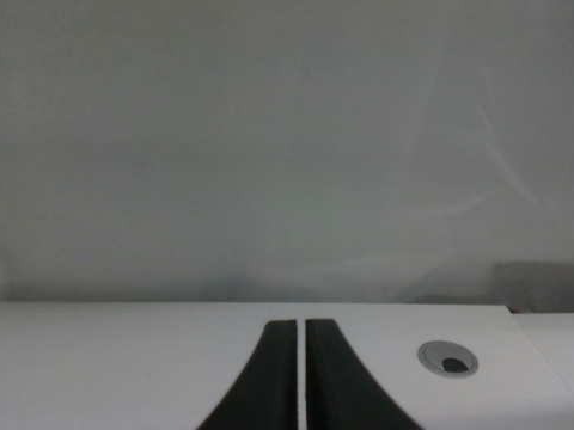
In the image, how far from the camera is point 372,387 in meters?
0.087

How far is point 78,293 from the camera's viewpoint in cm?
61.0

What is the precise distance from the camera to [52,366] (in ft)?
1.607

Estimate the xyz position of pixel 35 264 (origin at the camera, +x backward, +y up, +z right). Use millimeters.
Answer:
(-588, -54, -275)

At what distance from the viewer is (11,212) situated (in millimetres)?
560

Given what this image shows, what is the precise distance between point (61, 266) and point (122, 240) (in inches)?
2.93

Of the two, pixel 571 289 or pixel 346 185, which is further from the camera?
pixel 571 289

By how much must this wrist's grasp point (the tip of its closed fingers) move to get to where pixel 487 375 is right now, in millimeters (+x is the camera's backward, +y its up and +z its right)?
(-390, -117, 182)

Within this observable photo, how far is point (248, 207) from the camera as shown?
0.591m

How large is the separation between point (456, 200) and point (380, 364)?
0.742 feet

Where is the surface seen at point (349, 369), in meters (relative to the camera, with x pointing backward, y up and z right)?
(-0.092, -0.026, 0.011)

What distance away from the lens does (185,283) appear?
2.038ft

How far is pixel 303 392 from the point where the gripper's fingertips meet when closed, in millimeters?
166

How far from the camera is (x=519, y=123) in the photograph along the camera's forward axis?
60.6 cm

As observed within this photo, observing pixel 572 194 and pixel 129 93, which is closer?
pixel 129 93

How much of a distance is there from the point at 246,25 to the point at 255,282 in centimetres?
28.4

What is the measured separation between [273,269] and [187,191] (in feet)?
0.448

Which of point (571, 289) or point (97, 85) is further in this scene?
point (571, 289)

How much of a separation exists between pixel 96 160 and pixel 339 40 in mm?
273

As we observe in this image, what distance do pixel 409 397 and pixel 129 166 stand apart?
35.1cm

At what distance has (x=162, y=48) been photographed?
51.6 cm

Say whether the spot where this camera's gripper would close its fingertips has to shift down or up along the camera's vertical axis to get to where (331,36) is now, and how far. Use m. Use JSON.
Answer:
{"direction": "up", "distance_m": 0.208}

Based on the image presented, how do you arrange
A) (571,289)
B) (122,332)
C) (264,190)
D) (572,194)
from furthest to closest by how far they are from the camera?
(571,289)
(572,194)
(264,190)
(122,332)

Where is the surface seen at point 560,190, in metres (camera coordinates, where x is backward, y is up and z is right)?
(-0.650, 0.029, 0.324)

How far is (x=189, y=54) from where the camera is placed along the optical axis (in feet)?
1.710

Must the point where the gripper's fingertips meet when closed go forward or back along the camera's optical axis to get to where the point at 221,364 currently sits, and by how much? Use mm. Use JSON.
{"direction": "forward", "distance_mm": 384}

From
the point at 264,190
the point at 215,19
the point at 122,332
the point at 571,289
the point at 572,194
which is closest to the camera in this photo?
the point at 215,19
